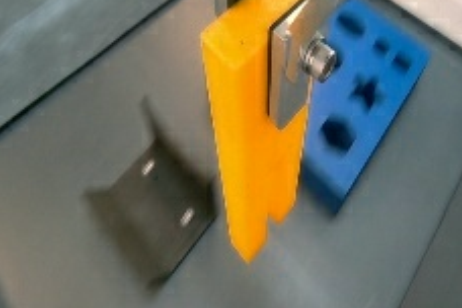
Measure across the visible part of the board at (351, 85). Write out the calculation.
Real size: about 23.0 cm
Endpoints: (302, 166), (390, 23)
Size in the image = sqrt((390 - 302)^2 + (166 - 23)^2) = 168 px
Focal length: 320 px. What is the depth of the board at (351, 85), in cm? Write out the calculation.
Depth = focal length * real size / size in the image = 320 * 23.0 / 168 = 43.8 cm
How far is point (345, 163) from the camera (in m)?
0.375
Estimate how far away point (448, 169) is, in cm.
43.1
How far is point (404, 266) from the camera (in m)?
0.376
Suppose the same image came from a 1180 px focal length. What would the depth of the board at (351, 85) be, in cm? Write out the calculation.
Depth = focal length * real size / size in the image = 1180 * 23.0 / 168 = 161.5 cm
